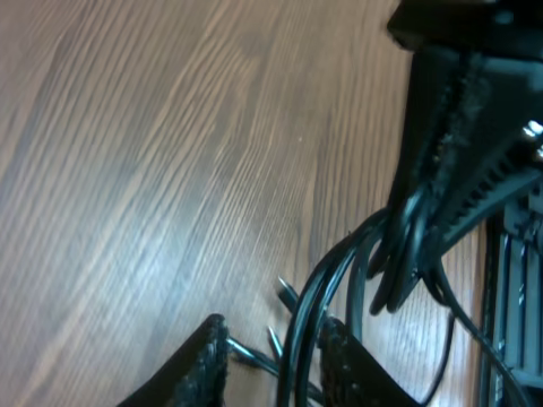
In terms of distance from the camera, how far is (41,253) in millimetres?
306

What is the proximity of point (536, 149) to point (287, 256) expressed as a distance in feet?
0.79

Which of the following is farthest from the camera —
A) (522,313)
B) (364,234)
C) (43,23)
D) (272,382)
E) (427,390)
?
(43,23)

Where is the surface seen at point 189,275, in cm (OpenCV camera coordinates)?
(-7.2, 6.3, 32.3)

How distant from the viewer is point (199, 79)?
38.8 cm

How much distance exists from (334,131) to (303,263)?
15.0 cm

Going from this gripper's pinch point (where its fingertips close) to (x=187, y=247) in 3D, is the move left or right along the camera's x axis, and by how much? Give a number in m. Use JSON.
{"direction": "left", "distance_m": 0.076}

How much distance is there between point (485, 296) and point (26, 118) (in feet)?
1.56

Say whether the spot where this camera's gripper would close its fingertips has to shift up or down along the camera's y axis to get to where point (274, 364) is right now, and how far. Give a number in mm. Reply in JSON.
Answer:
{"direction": "down", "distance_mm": 103}

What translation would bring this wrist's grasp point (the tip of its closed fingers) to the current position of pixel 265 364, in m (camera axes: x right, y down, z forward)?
(-0.006, 0.103, 0.216)

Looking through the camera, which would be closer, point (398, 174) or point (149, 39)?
point (398, 174)

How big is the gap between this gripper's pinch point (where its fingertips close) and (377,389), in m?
0.04

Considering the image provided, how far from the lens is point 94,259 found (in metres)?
0.31

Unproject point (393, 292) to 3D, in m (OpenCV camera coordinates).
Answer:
(0.047, 0.035, 0.142)

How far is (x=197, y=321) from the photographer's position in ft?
1.02

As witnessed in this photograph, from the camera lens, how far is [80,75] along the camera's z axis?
364mm

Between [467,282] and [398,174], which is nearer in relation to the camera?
[398,174]

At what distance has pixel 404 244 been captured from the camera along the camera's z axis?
0.14 m

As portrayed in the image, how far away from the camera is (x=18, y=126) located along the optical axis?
337 millimetres

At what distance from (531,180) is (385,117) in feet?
0.98

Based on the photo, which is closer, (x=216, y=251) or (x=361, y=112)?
(x=216, y=251)

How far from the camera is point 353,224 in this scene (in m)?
0.37

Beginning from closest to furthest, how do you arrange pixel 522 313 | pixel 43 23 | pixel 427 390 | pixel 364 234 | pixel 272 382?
pixel 364 234 → pixel 272 382 → pixel 427 390 → pixel 522 313 → pixel 43 23

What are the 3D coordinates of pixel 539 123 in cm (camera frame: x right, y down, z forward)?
(8.5, -2.5, 11.4)

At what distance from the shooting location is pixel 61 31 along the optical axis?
376 millimetres

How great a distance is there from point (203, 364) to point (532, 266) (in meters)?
0.41

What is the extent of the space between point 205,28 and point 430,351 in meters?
0.41
